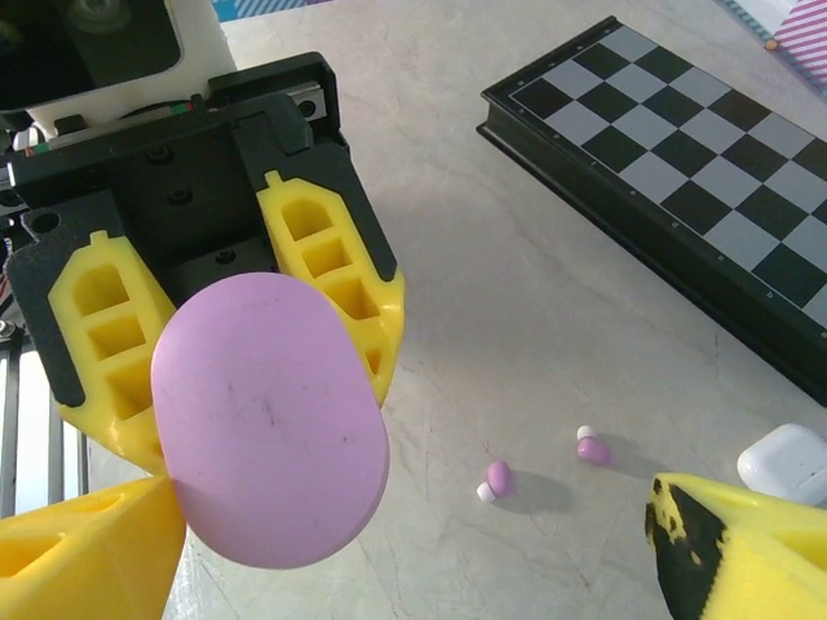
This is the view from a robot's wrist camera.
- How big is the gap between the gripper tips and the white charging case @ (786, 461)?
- It's 32.6 centimetres.
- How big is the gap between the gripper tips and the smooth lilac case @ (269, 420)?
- It's 3.1 centimetres.
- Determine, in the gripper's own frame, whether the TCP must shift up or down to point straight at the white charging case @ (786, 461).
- Shift down.
